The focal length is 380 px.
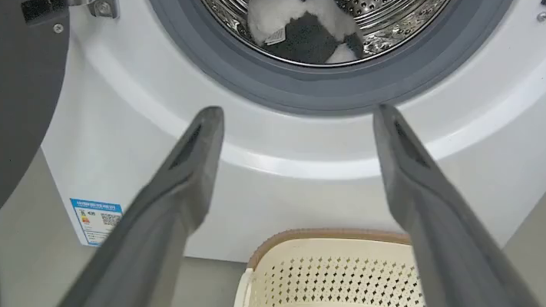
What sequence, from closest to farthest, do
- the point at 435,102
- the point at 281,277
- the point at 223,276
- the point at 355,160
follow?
the point at 435,102 < the point at 355,160 < the point at 281,277 < the point at 223,276

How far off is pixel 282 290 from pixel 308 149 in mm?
216

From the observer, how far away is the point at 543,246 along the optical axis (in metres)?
0.69

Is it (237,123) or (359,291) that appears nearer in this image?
(237,123)

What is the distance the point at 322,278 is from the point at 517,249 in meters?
0.41

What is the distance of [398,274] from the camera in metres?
0.53

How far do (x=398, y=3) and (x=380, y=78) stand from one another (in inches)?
16.86

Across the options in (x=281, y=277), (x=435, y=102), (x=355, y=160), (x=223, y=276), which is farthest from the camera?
(x=223, y=276)

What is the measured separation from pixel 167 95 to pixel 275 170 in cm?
15.1

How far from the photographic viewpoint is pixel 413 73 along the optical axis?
0.38m

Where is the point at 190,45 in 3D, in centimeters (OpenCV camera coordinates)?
(-8.5, -11.3, 39.1)

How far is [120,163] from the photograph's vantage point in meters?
0.49

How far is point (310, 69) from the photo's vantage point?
0.45 m

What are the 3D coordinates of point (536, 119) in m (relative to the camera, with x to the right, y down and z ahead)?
(0.278, -0.036, 0.370)

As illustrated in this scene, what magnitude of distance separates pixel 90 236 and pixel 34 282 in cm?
9.9

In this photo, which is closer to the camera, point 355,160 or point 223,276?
point 355,160

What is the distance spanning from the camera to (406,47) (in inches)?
16.17

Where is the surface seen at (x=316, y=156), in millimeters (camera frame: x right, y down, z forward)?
(53, 2, 458)

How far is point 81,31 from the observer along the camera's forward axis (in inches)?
15.02

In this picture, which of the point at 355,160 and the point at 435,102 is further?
the point at 355,160

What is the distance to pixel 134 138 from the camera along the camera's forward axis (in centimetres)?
45.7

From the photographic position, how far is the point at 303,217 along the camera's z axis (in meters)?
0.51

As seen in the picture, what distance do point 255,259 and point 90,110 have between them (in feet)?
0.84
